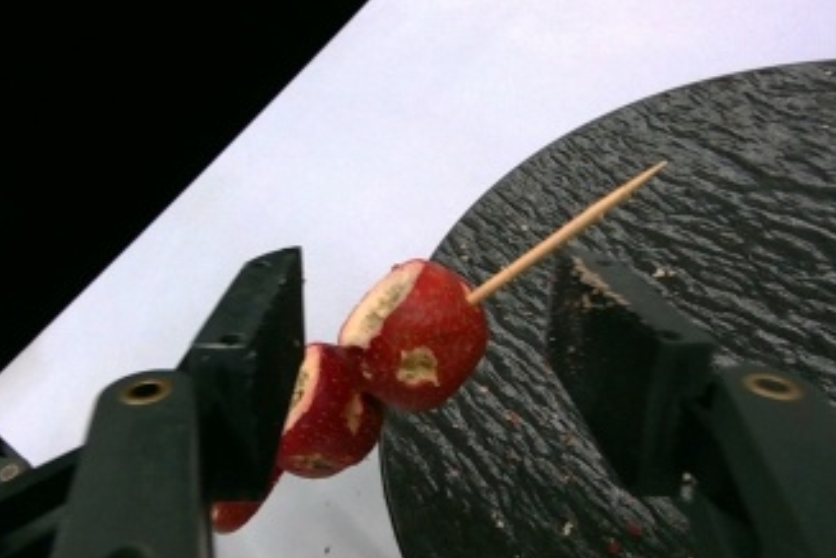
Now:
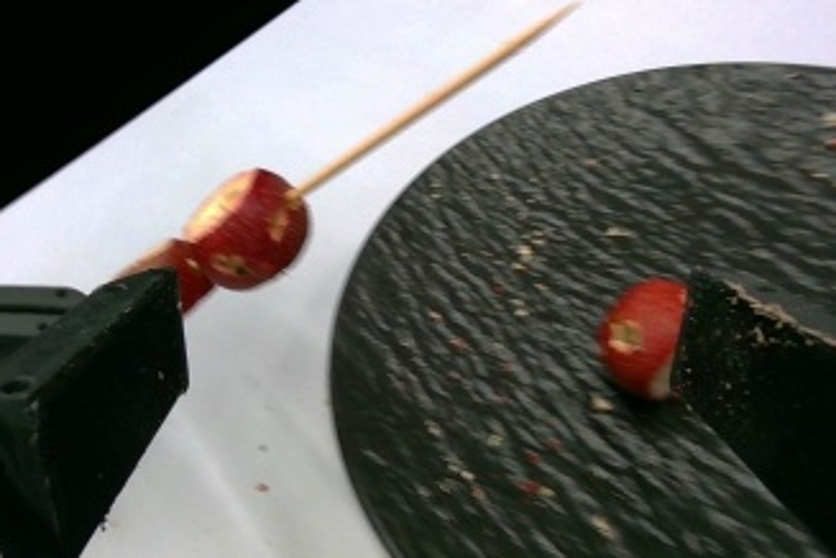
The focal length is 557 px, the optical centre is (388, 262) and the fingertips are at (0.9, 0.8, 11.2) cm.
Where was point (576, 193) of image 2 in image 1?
[612, 233]
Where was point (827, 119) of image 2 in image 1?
out of view
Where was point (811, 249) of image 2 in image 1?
out of view
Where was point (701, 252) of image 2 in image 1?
[763, 283]
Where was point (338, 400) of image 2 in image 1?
[394, 499]
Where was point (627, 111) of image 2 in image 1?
[653, 137]
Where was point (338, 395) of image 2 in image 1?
[394, 493]
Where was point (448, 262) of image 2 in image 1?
[489, 327]
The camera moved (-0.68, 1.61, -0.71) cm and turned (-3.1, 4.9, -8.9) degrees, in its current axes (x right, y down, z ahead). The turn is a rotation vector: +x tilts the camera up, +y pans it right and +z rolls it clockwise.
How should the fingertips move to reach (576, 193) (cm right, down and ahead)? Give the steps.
In image 1: (612, 233)
Lens distortion: small
With the camera's turn undone = (612, 233) rotated by (3.1, -4.9, 8.9) degrees = (563, 235)
Shift in y = 235 - 193 = 42 px
Pixels from centre = 235 - 262 = -27 px
Depth = (focal length × move down - pixels from centre × move ahead) / shift = (557 × 1.61 - (-27) × (-0.71)) / 42 = (896.77 - 19.17) / 42 = 877.6 / 42 = 20.9 cm
Right of the camera = (x - centre x) × depth / focal length = (576 - 388) × 20.9 / 557 = 7.1 cm
Down from the camera = (y - centre y) × depth / focal length = (193 - 262) × 20.9 / 557 = -2.6 cm
From the fingertips = (right, down, depth) - fingertips = (7.1, -2.6, 20.9) - (0.9, 0.8, 11.2) = (6.2, -3.4, 9.7) cm
Is that point where the fingertips would close? no
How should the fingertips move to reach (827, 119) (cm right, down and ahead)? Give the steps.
In image 1: out of view, so can't triangulate
Estimated depth ≈ 17.7 cm
Right of the camera ≈ 14.1 cm
Down from the camera ≈ -4.6 cm
From the fingertips = (right, down, depth) - fingertips = (14.1, -4.6, 17.7) - (0.9, 0.8, 11.2) = (13.2, -5.4, 6.5) cm
Is that point where the fingertips would close? no
